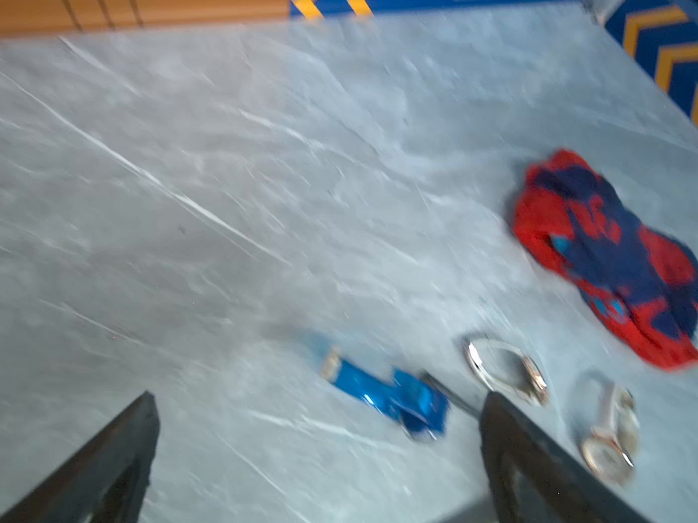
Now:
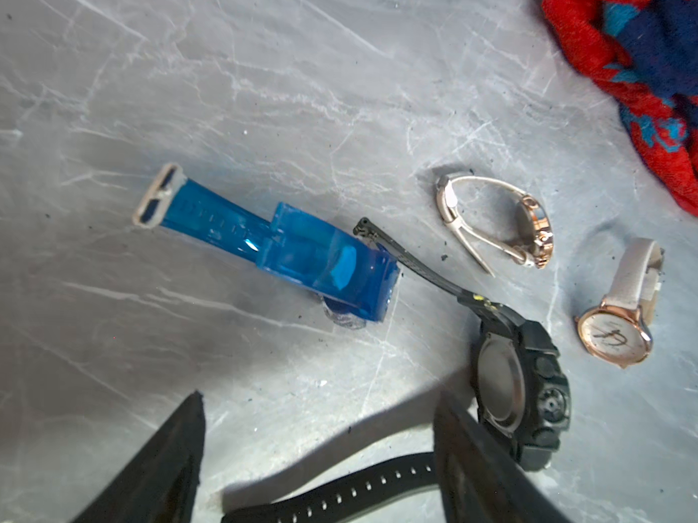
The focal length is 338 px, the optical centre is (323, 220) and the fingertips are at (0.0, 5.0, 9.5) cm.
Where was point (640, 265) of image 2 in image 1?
[610, 403]
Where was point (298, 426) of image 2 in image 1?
out of view
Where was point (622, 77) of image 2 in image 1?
[574, 275]
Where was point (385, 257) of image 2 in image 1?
[441, 397]
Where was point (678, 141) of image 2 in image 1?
[623, 314]
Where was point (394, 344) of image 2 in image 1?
[450, 461]
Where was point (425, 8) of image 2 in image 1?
[443, 236]
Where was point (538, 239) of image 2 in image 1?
[536, 386]
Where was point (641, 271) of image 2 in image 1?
[611, 407]
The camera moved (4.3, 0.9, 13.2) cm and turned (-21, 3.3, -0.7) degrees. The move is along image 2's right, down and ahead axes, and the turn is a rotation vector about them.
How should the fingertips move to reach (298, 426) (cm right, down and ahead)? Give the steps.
Match in image 1: out of view, so can't triangulate
Estimated depth ≈ 16.0 cm
Right of the camera ≈ -1.2 cm
Down from the camera ≈ 9.2 cm
From the fingertips = (right, down, depth) - fingertips = (-1.2, 9.2, 16.0) - (0.0, 5.0, 9.5) = (-1.2, 4.2, 6.5) cm
If I closed now, would that point be between the fingertips? no
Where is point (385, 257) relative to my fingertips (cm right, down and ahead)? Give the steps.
Match in image 1: (441, 397)
Lens distortion: small, but non-square pixels can throw off triangulation
Estimated depth ≈ 13.1 cm
Right of the camera = (x - centre x) · depth / focal length = (385 - 323) · 13.1 / 338 = 2.4 cm
Down from the camera = (y - centre y) · depth / focal length = (257 - 220) · 13.1 / 338 = 1.4 cm
From the fingertips = (right, down, depth) - fingertips = (2.4, 1.4, 13.1) - (0.0, 5.0, 9.5) = (2.4, -3.6, 3.6) cm
If I closed now, would that point be between the fingertips? no
